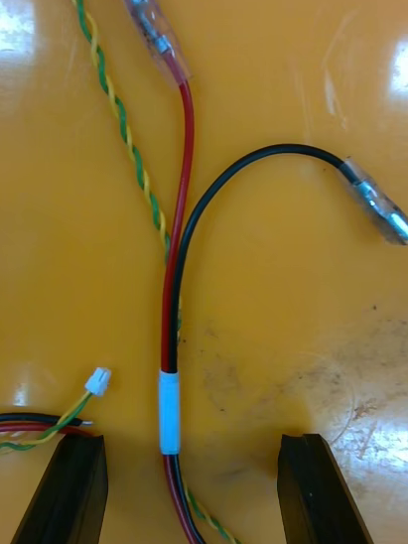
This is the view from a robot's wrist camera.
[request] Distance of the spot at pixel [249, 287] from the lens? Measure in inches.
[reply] 3.6
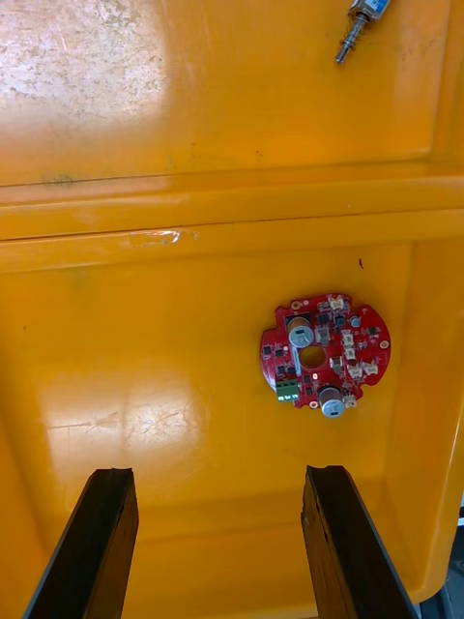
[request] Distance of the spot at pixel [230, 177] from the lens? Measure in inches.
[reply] 8.6
